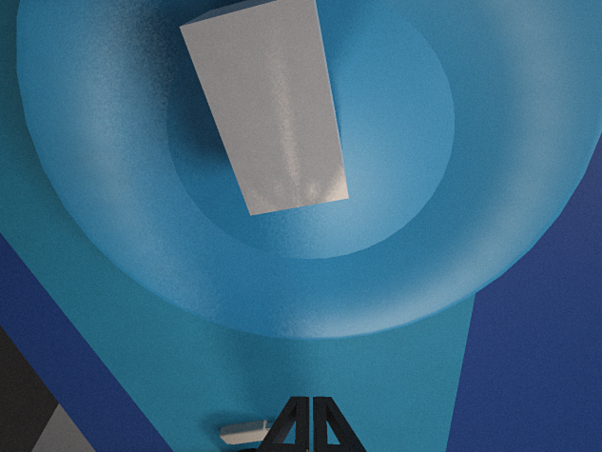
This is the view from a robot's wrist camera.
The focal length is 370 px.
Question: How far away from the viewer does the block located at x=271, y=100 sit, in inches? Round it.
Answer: 4 inches.

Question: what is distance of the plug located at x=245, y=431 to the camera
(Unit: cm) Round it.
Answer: 29 centimetres, roughly.

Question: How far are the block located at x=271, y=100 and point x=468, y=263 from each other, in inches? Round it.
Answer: About 5 inches apart.

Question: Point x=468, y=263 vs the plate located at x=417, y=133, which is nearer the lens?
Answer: The nearer one is the plate located at x=417, y=133.

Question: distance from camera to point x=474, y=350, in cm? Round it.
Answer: It's 23 centimetres away.

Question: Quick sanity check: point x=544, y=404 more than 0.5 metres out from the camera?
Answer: No

